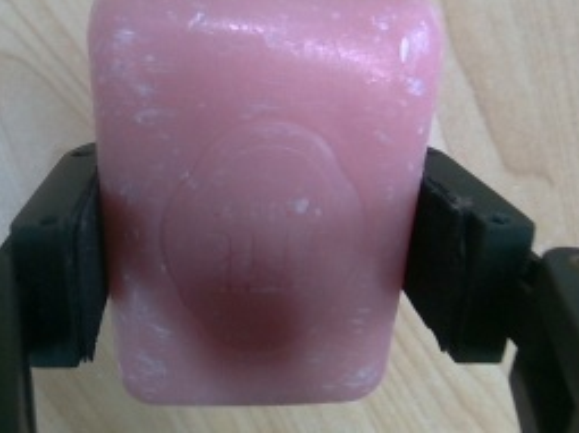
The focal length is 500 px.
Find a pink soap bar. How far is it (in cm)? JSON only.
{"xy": [264, 78], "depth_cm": 6.2}
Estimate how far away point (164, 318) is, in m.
0.077
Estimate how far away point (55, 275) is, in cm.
6.6
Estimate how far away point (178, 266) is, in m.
0.073
